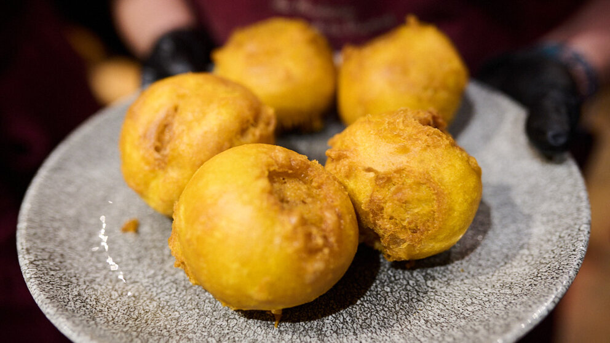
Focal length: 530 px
Quick sanity check: the golden fried fritter seen at (x=263, y=228) more than 10cm out from the camera?
A) Yes B) No
A
At what distance from the camera does the spot at pixel (x=167, y=143) appear?
A) 39.8cm B) 27.6cm
B
Let me know the depth of the spot at pixel (x=172, y=96).
A) 6.8cm B) 17.5cm C) 10.9cm D) 28.2cm
D
I need to know: is the spot at pixel (x=63, y=251) over 20cm from the camera?
A) Yes B) No
A
How far off is the spot at pixel (x=535, y=177) from whoever took this picture?
A) 51.3cm B) 31.4cm
B
